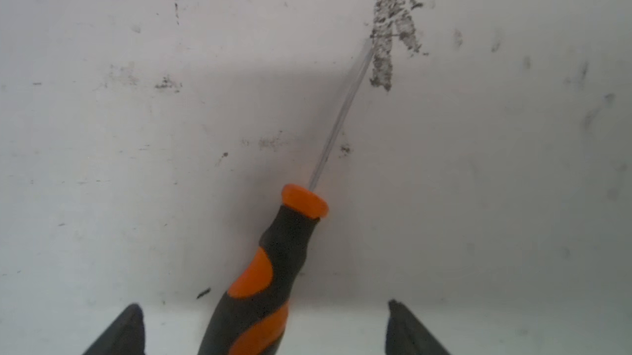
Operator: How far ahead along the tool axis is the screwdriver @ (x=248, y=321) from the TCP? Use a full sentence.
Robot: In the gripper's forward direction, the gap from the tips to the screwdriver @ (x=248, y=321) measures 0.012 meters.
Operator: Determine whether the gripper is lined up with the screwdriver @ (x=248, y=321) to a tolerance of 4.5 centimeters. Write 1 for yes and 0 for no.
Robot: 1
